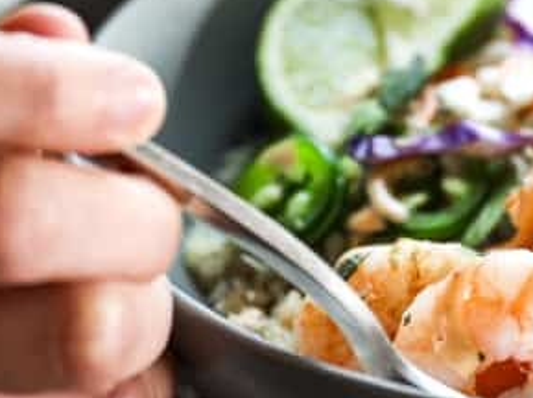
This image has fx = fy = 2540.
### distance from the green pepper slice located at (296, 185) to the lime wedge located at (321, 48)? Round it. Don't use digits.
six centimetres

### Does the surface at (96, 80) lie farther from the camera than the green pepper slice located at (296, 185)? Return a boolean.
false

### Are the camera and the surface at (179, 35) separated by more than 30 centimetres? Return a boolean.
true

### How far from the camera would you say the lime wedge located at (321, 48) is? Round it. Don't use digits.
sixty-seven centimetres

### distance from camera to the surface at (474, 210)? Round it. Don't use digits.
sixty-one centimetres

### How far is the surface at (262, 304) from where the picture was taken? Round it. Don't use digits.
fifty-nine centimetres

